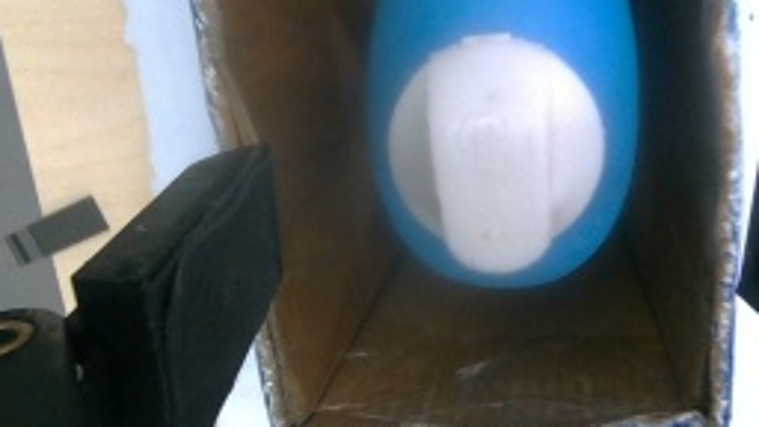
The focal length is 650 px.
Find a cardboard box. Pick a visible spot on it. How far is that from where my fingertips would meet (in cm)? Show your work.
Where the fingertips would meet: at (500, 182), depth: about 11.4 cm
Cardboard box: at (410, 357), depth: about 17.7 cm
Ahead = object depth - fingertip depth = 17.7 - 11.4 = 6.3 cm
Right of the fingertips: about -1.9 cm
Down from the fingertips: about 5.2 cm
Total distance = sqrt(ahead^2 + right^2 + down^2) = sqrt(6.3^2 + (-1.9)^2 + 5.2^2) = 8.4 cm
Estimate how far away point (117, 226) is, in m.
0.347
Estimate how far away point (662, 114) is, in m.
0.152
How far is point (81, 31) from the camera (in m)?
0.325
